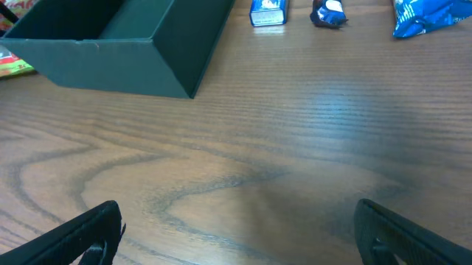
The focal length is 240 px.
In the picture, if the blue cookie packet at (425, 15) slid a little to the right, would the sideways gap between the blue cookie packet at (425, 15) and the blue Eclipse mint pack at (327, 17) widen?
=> Yes.
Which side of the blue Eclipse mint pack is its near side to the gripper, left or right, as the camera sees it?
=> Left.
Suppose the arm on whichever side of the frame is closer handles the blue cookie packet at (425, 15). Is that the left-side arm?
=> No.
